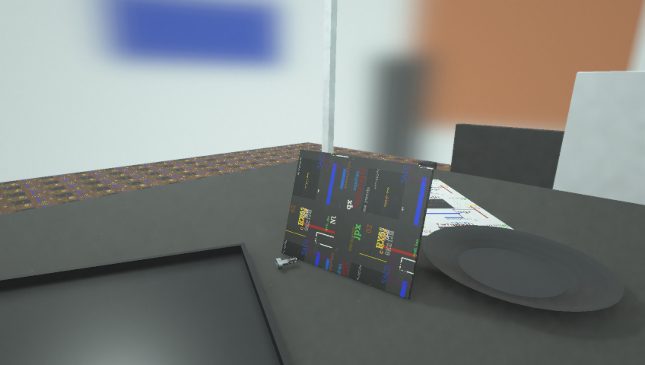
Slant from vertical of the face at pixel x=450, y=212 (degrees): 90
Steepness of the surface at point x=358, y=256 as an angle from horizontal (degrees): 73
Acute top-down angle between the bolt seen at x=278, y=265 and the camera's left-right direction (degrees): 27
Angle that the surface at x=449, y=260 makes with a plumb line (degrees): 67
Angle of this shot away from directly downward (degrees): 75
